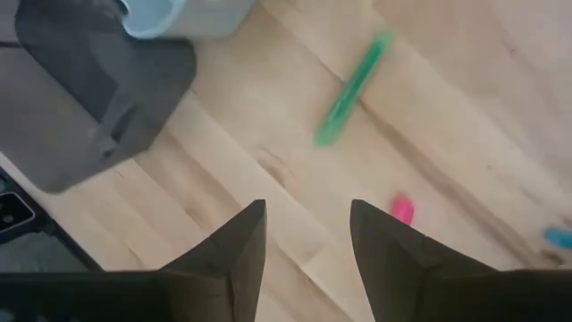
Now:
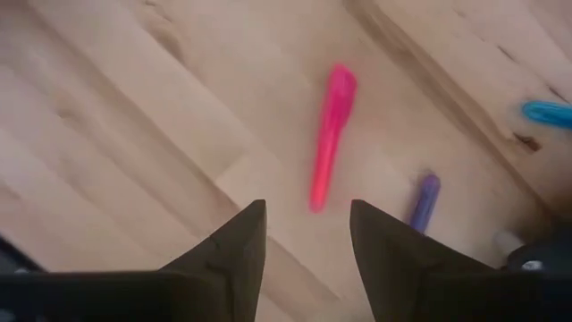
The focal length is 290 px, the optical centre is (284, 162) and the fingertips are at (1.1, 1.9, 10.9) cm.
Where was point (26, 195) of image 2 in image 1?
[149, 264]
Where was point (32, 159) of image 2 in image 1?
[159, 240]
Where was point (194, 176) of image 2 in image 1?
[286, 264]
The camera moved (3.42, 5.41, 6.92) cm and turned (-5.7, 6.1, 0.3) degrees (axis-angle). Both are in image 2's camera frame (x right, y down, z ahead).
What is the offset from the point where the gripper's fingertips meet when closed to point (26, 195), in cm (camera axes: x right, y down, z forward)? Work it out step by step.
Same point in image 1: (149, 264)
Lens distortion: small
Without the rotation = (149, 264) rotated by (5.7, -6.1, -0.3) degrees = (115, 238)
Disparity in x = 115 − 26 = 89 px
Pixels from centre = 115 − 284 = -169 px
Depth = (focal length × move right − pixels from centre × move ahead) / disparity = (290 × 3.42 − (-169) × 6.92) / 89 = (991.8 − (-1169.48)) / 89 = 2161.28 / 89 = 24.3 cm
Right of the camera ≈ -21.9 cm
Down from the camera ≈ 2.8 cm
From the fingertips = (right, down, depth) − fingertips = (-21.9, 2.8, 24.3) − (1.1, 1.9, 10.9) = (-23.0, 0.9, 13.4) cm
Between the fingers? no
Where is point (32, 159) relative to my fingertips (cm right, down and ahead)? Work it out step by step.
Same point in image 1: (159, 240)
Lens distortion: small
Without the rotation = (159, 240) rotated by (5.7, -6.1, -0.3) degrees = (124, 214)
Disparity in x = 124 − 32 = 92 px
Pixels from centre = 124 − 284 = -160 px
Depth = (focal length × move right − pixels from centre × move ahead) / disparity = (290 × 3.42 − (-160) × 6.92) / 92 = (991.8 − (-1107.2)) / 92 = 2099 / 92 = 22.8 cm
Right of the camera ≈ -20.0 cm
Down from the camera ≈ -0.3 cm
From the fingertips = (right, down, depth) − fingertips = (-20.0, -0.3, 22.8) − (1.1, 1.9, 10.9) = (-21.1, -2.2, 11.9) cm
Between the fingers? no
